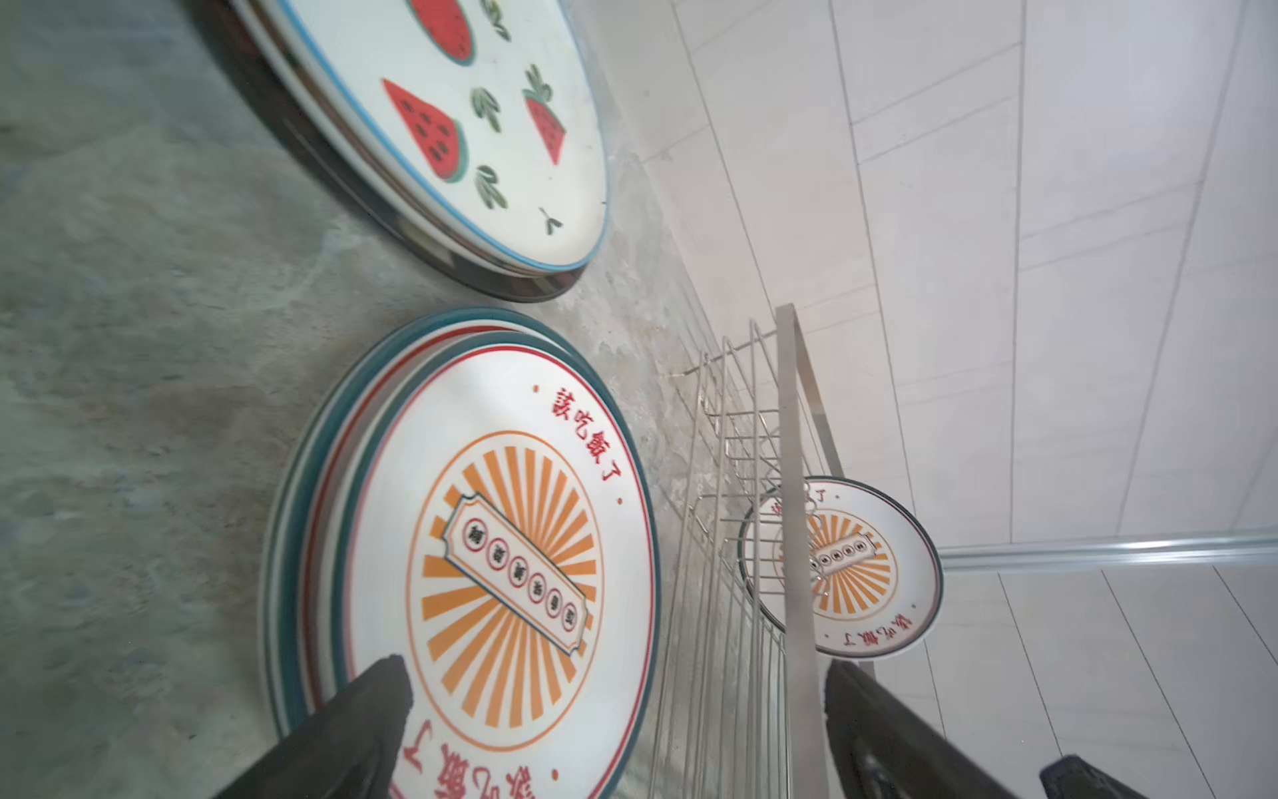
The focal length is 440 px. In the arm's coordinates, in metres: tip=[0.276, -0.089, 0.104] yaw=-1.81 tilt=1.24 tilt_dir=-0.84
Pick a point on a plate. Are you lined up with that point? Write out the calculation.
Plate: pixel (876, 564)
Where the gripper would land, going straight down: (347, 674)
Error right in the picture ~ 0.420 m
Error up in the picture ~ 0.073 m
Picture right, in the arm's axes = (cos(yaw), sin(yaw)) = (cos(-1.81), sin(-1.81)) = (-0.237, -0.972)
Picture up, in the arm's axes = (-sin(yaw), cos(yaw)) = (0.972, -0.237)
Move = error right * picture right + error up * picture up = 0.420 * (-0.237, -0.972) + 0.073 * (0.972, -0.237) = (-0.029, -0.426) m
Goal = tip + move = (0.276, -0.089) + (-0.029, -0.426) = (0.247, -0.515) m
Length of the move = sqrt((-0.029)**2 + (-0.426)**2) = 0.427 m
Lined up (within 0.02 m)? 0.427 >= 0.02, so no
